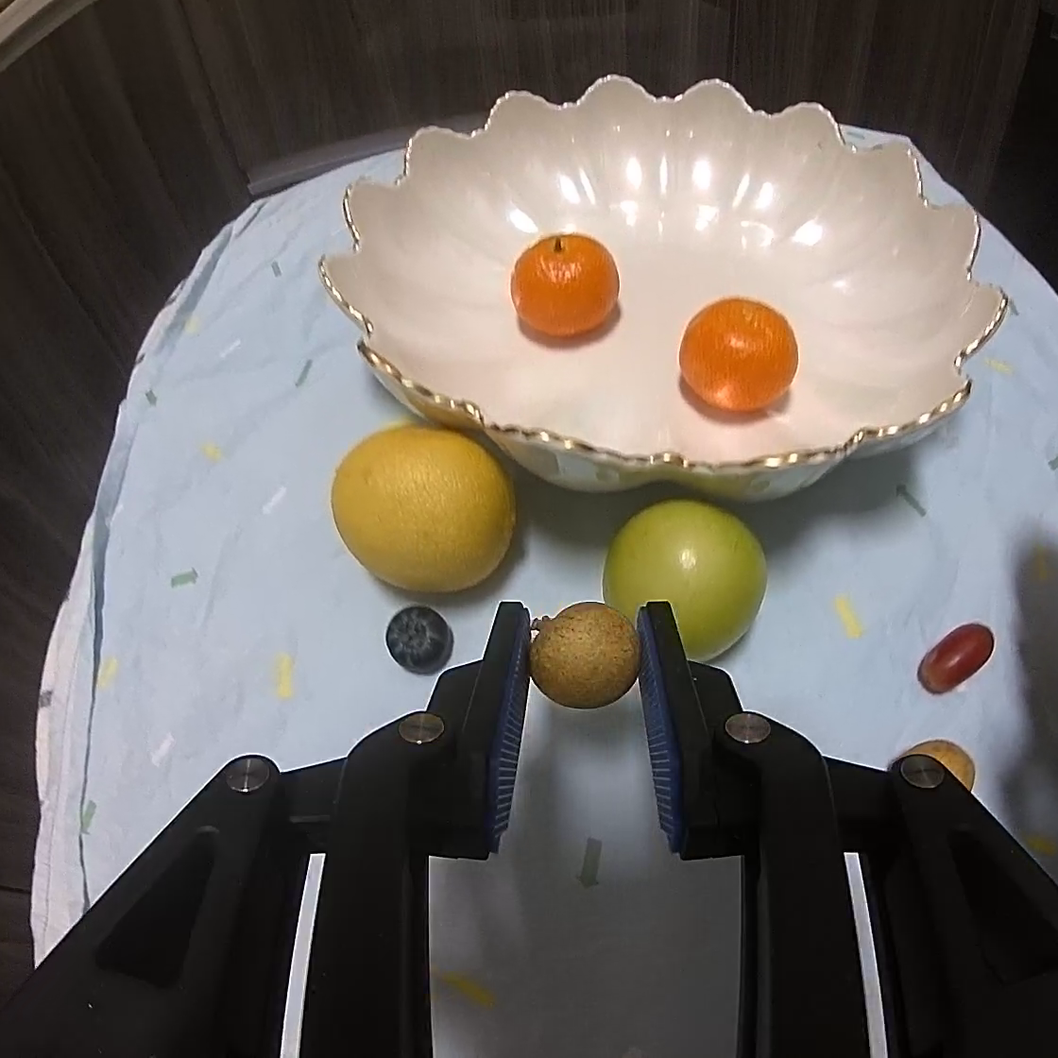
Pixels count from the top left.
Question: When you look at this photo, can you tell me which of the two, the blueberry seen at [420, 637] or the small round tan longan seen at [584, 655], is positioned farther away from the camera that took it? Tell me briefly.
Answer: The blueberry is further.

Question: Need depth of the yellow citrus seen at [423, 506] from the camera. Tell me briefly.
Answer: Close to 15.9 centimetres.

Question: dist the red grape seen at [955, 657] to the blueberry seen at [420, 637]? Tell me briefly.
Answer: approx 17.4 centimetres

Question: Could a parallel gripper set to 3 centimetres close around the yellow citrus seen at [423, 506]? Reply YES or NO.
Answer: NO

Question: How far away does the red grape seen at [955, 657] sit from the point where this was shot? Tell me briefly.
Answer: I'd estimate 15.4 centimetres.

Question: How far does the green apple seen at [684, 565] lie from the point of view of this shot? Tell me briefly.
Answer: Close to 15.0 centimetres.

